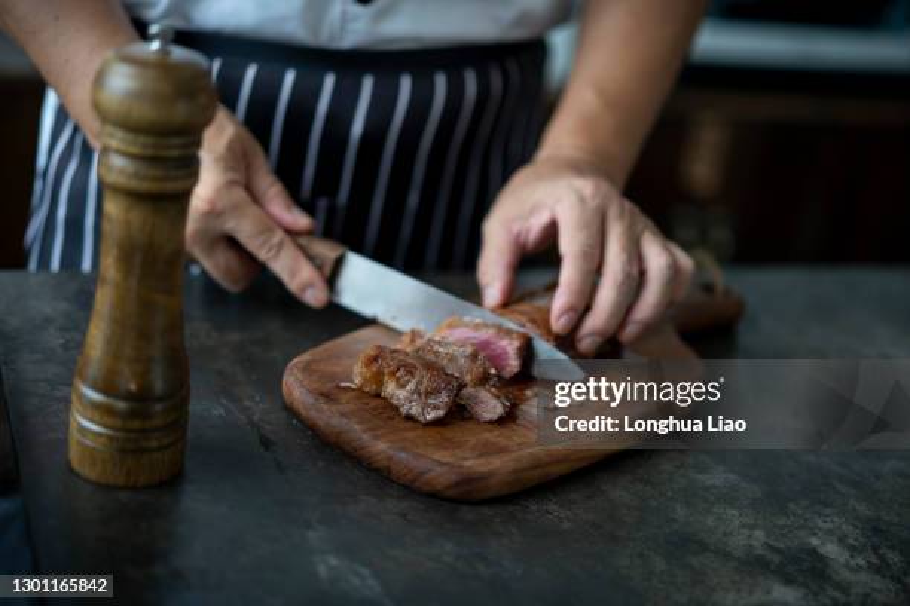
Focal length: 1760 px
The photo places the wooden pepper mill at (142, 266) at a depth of 84.3 centimeters.
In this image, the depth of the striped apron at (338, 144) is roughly 121.8 centimeters.
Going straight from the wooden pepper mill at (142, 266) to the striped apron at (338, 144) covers 39.2 centimeters.
